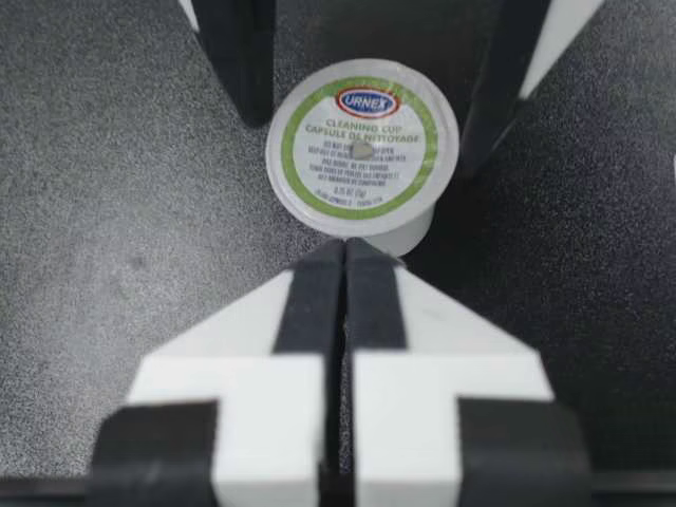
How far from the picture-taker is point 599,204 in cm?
20.1

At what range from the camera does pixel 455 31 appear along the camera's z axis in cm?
22.7

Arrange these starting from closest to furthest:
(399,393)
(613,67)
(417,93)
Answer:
(399,393) → (417,93) → (613,67)

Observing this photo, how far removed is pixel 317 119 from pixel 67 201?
0.107 m

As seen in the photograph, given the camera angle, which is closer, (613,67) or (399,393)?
(399,393)

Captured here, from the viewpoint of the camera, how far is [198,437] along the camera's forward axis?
0.061 m

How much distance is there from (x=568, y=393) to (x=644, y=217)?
0.189 feet

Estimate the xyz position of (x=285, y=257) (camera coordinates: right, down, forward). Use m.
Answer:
(-0.015, -0.002, 0.211)

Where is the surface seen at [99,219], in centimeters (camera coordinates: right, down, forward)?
(-7.9, -1.5, 22.5)

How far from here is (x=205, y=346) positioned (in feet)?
0.248

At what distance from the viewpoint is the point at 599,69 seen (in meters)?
0.215

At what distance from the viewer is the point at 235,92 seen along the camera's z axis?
147mm

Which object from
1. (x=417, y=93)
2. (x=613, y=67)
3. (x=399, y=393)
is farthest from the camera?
(x=613, y=67)

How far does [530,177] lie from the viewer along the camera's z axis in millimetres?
207

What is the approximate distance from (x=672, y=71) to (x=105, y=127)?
0.189m

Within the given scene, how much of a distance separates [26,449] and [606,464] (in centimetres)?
16.8

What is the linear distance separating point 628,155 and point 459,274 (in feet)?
0.208

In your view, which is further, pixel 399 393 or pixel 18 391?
pixel 18 391

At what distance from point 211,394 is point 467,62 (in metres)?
0.183

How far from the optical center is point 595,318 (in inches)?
7.53

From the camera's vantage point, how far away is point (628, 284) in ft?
0.633

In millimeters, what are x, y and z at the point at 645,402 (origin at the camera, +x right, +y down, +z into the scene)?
(85, 38, 183)
